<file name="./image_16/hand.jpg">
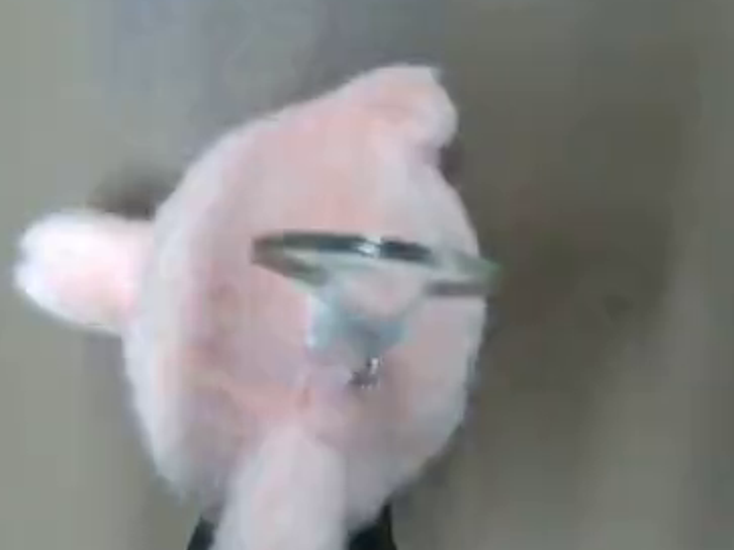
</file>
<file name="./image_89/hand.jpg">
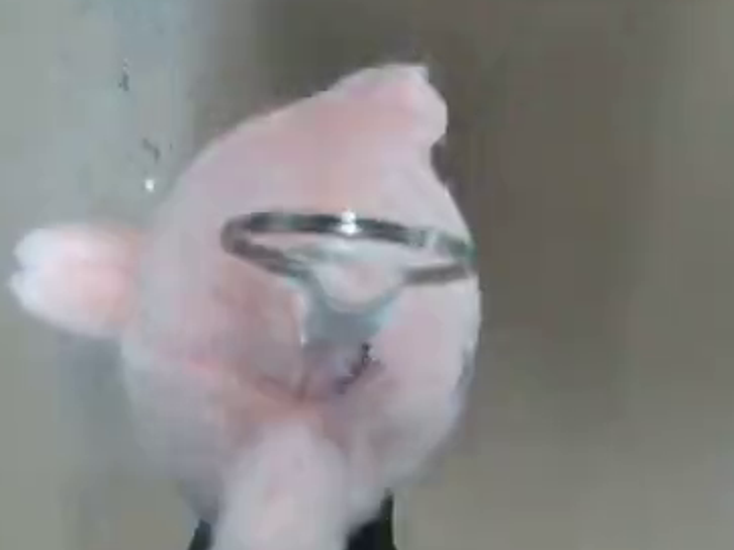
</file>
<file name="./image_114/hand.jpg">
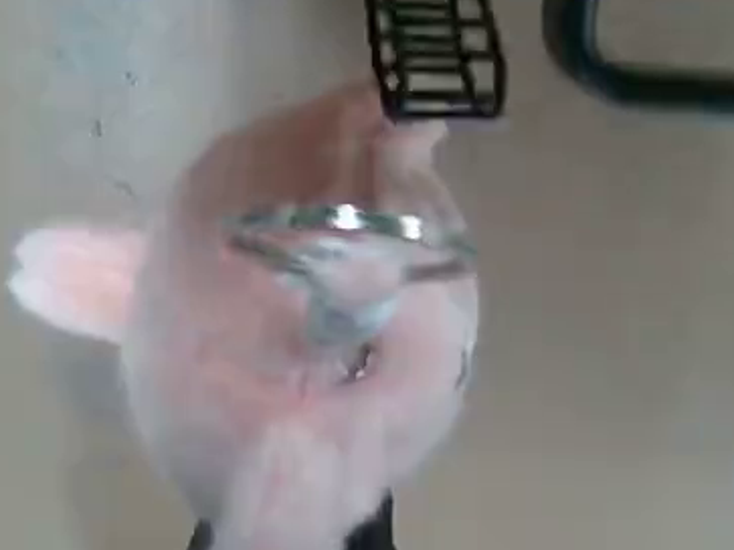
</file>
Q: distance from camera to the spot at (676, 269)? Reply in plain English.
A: Depth: 466 millimetres.
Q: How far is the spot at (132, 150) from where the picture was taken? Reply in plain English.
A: 397 millimetres.
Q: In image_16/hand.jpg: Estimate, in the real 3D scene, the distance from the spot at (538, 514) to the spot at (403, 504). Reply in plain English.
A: Best guess: 38 millimetres.
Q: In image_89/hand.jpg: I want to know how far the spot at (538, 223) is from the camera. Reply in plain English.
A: It's about 436 millimetres away.
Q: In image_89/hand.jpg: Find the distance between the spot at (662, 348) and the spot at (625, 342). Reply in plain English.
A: That's roughly 24 millimetres.
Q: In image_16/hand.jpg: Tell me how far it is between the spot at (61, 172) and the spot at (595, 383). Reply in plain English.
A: They're about 153 millimetres apart.
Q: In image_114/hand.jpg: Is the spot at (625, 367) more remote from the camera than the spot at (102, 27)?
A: Yes
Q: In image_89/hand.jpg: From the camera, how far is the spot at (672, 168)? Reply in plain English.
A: Approximately 441 millimetres.
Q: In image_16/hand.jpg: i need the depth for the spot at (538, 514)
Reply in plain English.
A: 221 millimetres.
